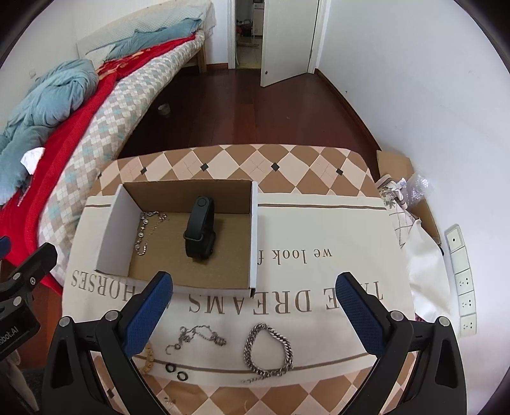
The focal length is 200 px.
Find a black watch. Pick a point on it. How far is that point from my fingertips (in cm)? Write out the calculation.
Where the fingertips would meet: pixel (255, 271), depth ≈ 12.9 cm
Black watch: pixel (200, 231), depth ≈ 21.3 cm
Forward = object depth - fingertip depth = 21.3 - 12.9 = 8.4 cm
Right of the fingertips ≈ -6.0 cm
Down from the fingertips ≈ -2.0 cm
Straight-line distance = sqrt(forward^2 + right^2 + down^2) = sqrt(8.4^2 + (-6.0)^2 + (-2.0)^2) = 10.5 cm
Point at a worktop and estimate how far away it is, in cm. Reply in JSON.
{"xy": [319, 230], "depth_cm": 27.3}
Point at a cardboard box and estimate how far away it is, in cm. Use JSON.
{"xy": [115, 230], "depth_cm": 20.3}
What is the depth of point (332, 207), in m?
0.29
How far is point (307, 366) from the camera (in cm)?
18.2
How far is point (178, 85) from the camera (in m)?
1.46
